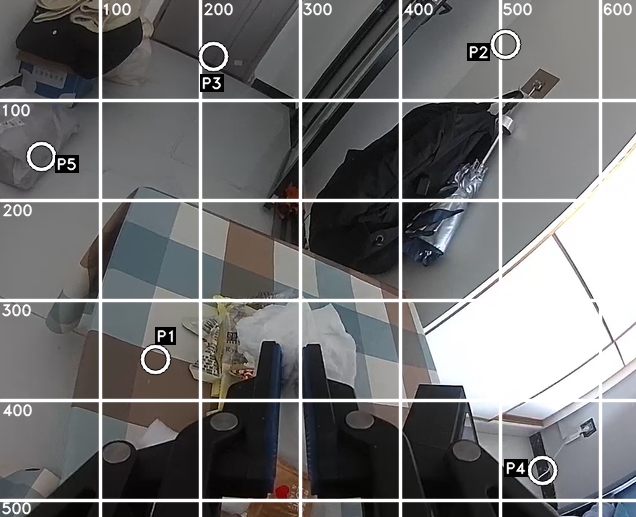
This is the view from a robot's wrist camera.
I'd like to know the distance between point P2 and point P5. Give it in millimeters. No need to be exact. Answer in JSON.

{"answer_mm": 1235}

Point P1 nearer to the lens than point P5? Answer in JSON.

{"answer": true}

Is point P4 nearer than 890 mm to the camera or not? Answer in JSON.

{"answer": false}

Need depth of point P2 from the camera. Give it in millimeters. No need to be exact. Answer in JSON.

{"answer_mm": 666}

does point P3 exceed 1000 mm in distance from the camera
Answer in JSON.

{"answer": true}

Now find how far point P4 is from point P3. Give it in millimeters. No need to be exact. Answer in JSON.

{"answer_mm": 3350}

